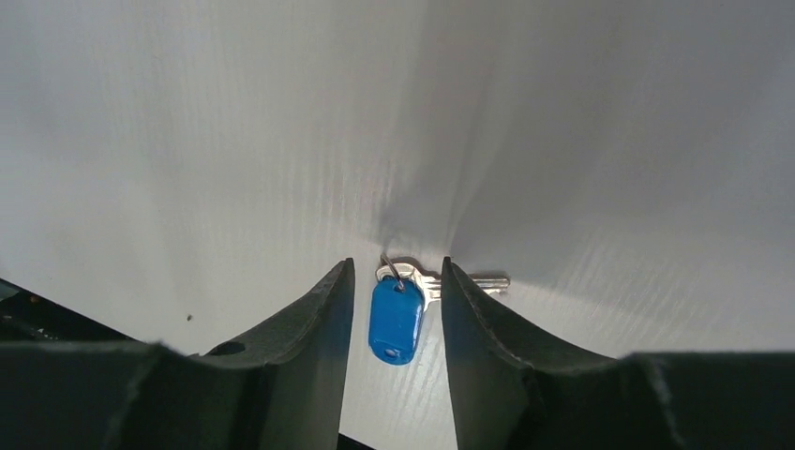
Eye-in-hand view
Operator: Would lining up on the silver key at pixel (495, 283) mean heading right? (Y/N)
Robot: Y.
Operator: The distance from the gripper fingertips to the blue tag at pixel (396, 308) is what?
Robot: 27mm.
